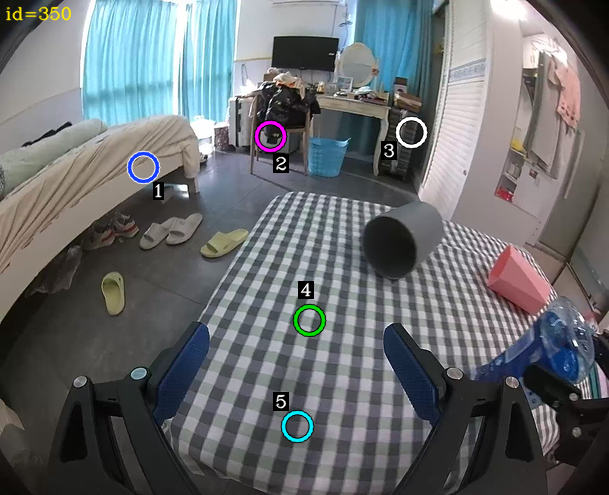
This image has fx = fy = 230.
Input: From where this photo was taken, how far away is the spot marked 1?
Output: around 39.5 inches
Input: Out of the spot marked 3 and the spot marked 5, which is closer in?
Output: the spot marked 5
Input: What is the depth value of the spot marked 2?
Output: around 58.3 inches
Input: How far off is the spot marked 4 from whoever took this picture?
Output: around 7.9 inches
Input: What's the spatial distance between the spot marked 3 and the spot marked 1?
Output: around 84.0 inches
